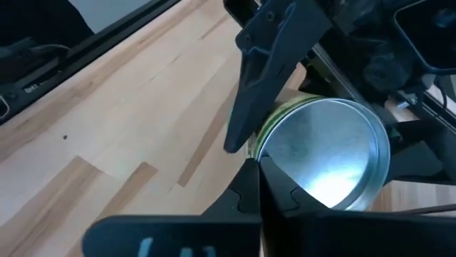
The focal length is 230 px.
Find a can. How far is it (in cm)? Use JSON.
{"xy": [322, 135], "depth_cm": 11.8}
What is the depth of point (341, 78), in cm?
14.0
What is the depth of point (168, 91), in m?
0.227
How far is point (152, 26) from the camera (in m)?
0.249
